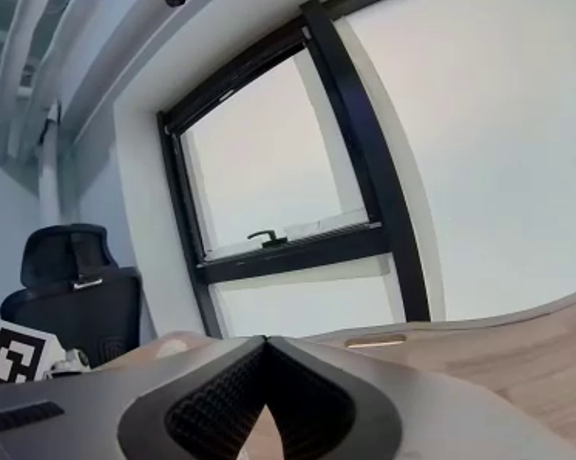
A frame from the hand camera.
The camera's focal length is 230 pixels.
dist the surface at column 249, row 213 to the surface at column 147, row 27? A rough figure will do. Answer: ~89 centimeters.
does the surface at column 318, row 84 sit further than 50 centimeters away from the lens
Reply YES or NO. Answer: YES.
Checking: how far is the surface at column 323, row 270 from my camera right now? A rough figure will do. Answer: ~81 centimeters.
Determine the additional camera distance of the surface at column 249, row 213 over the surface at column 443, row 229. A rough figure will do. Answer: ~31 centimeters.
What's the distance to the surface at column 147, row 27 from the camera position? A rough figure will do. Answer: ~65 centimeters.
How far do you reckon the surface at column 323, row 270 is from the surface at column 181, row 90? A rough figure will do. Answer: ~101 centimeters.
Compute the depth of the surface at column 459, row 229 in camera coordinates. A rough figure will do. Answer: ~61 centimeters.
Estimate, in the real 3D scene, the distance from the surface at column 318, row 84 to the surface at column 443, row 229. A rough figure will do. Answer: ~62 centimeters.
